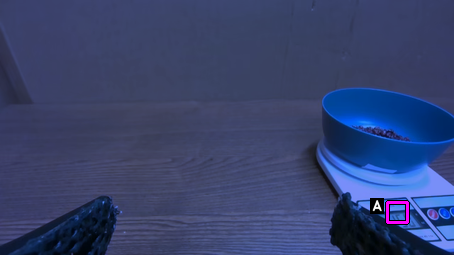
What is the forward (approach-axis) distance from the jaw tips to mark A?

13.2 centimetres

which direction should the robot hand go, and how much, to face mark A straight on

Right: 20.5 centimetres and down: 14.0 centimetres

